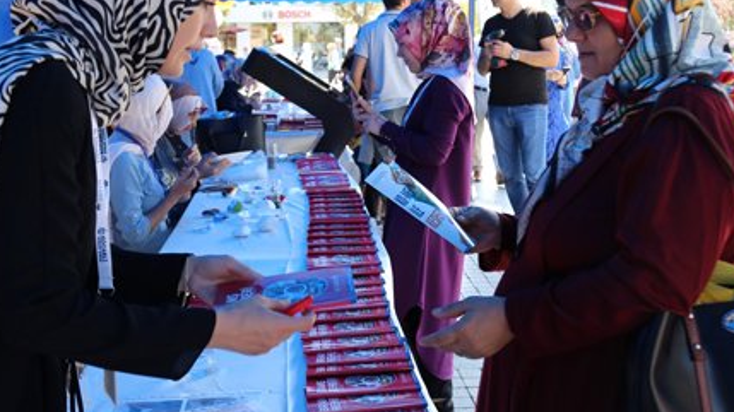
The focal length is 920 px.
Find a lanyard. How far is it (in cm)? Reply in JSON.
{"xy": [101, 207], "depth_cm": 139.4}
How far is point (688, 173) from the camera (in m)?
1.406
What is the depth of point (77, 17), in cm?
132.3
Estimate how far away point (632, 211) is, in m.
1.433
